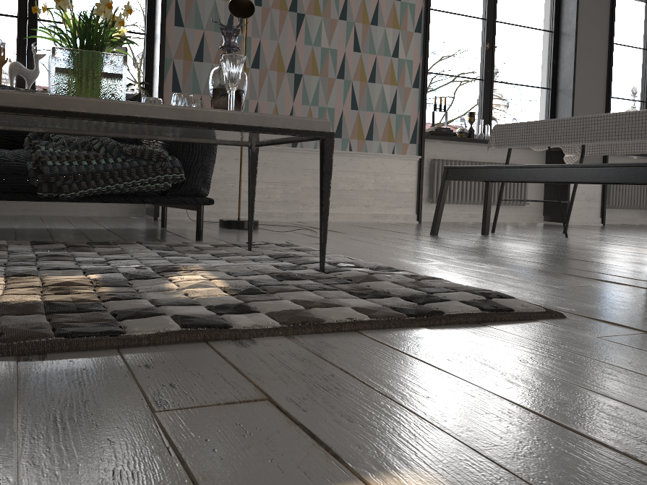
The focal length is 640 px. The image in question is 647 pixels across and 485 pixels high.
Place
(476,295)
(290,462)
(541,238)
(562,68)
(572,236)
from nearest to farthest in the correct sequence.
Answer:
(290,462)
(476,295)
(541,238)
(572,236)
(562,68)

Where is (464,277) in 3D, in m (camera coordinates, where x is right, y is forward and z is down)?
(0.48, 2.22, 0.12)

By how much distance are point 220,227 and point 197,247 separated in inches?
55.7

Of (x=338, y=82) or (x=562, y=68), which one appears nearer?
(x=338, y=82)

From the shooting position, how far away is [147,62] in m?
4.75

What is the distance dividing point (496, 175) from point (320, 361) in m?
2.87

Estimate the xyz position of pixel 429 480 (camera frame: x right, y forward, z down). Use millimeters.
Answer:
(108, 670, 241)

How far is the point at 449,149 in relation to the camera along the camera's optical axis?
6145 mm

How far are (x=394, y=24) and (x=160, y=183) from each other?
3.24m

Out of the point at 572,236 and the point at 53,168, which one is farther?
the point at 572,236

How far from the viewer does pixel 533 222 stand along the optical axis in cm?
662

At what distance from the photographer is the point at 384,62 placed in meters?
5.41

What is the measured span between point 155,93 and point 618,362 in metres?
4.13

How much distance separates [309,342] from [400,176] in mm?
4493

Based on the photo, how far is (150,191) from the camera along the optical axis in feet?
9.85

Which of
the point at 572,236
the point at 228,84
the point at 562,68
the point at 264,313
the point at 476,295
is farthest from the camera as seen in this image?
the point at 562,68

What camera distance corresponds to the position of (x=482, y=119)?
236 inches

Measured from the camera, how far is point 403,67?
550cm

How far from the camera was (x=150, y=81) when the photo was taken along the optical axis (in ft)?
15.7

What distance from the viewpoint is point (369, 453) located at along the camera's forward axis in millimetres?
728

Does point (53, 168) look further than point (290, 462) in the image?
Yes

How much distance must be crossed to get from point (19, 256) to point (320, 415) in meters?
1.66

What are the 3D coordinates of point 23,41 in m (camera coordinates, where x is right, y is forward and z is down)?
(-2.10, 4.38, -1.40)
